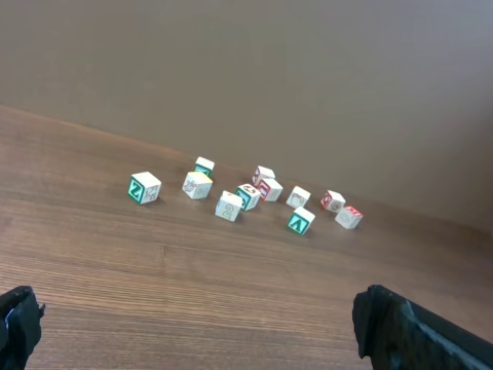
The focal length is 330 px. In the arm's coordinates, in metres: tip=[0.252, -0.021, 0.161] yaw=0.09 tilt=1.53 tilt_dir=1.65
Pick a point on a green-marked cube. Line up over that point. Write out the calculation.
Green-marked cube: pixel (145, 184)
Going straight down, the gripper lands: below the image
Gap right in the image ~ -0.025 m
Gap up in the image ~ 0.316 m
Image right, in the arm's axes = (cos(yaw), sin(yaw)) = (cos(0.09), sin(0.09)) = (0.996, 0.090)
Image up, in the arm's axes = (-sin(yaw), cos(yaw)) = (-0.090, 0.996)
Move = gap right * image right + gap up * image up = -0.025 * (0.996, 0.090) + 0.316 * (-0.090, 0.996) = (-0.053, 0.312) m
Goal = tip + move = (0.252, -0.021) + (-0.053, 0.312) = (0.199, 0.291) m
Length of the move = sqrt((-0.053)**2 + 0.312**2) = 0.316 m
Lined up to begin with (within 0.02 m)? 0.316 >= 0.02, so no
